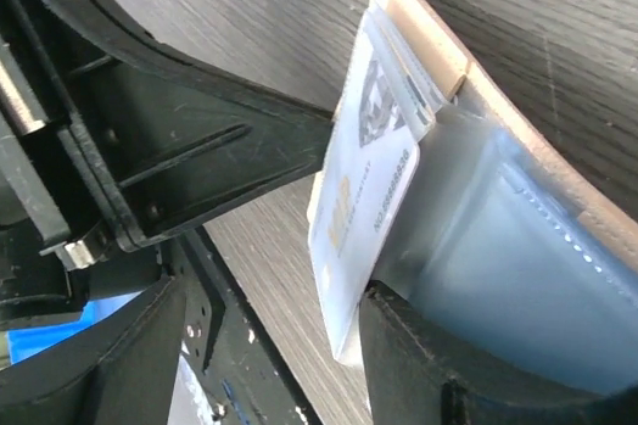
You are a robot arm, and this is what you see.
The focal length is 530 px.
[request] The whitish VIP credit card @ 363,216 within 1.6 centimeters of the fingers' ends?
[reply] No.
